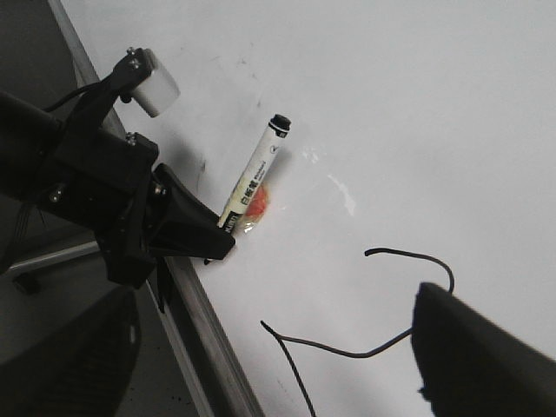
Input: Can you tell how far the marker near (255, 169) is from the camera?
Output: 312 millimetres.
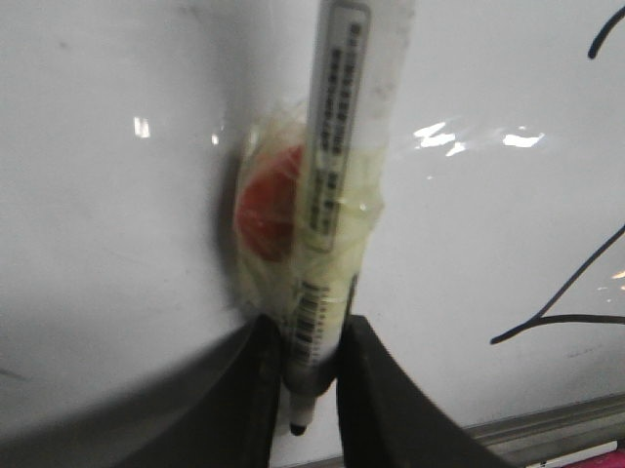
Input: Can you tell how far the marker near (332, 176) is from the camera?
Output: 84 millimetres.
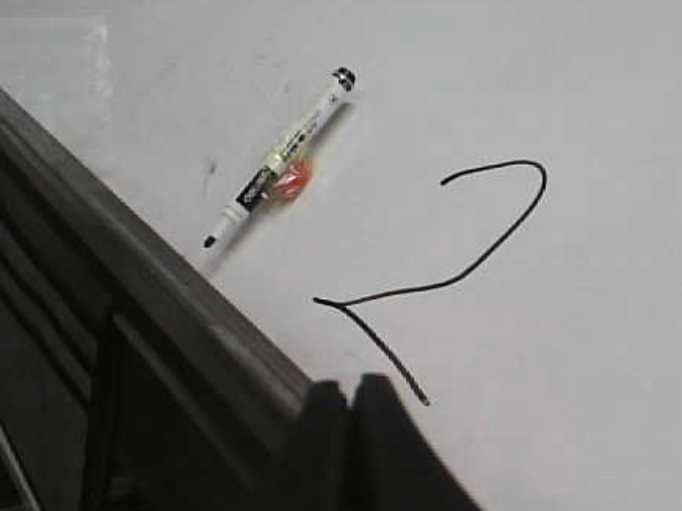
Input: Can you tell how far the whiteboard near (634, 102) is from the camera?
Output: 376 millimetres.
